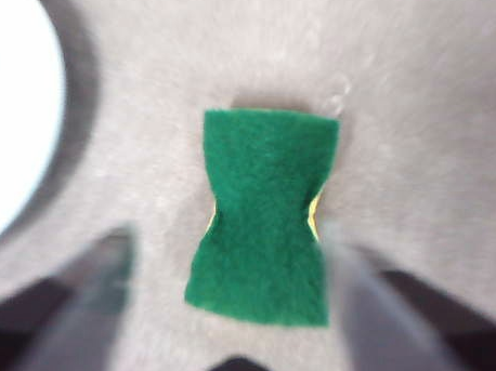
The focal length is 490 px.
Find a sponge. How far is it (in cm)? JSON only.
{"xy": [257, 268], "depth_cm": 22.6}
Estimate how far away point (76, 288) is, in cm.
9.1
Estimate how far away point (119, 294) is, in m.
0.115
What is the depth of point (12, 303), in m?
0.086
